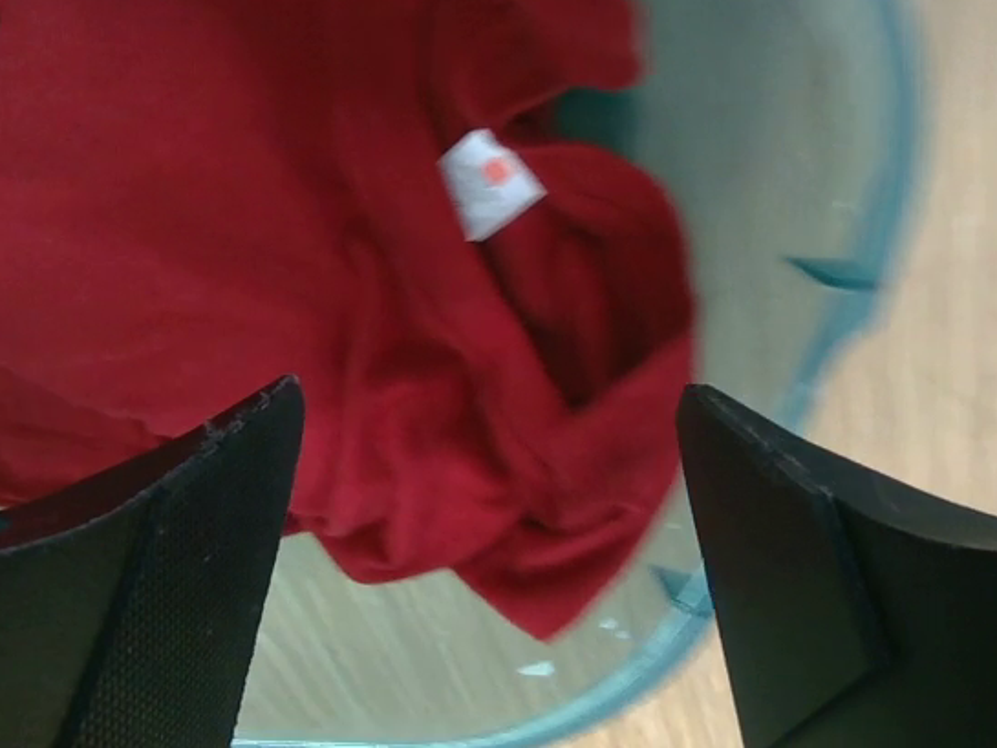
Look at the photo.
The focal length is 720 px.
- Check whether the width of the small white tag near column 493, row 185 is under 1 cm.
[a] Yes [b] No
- b
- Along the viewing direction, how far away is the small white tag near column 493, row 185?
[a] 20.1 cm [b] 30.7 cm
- a
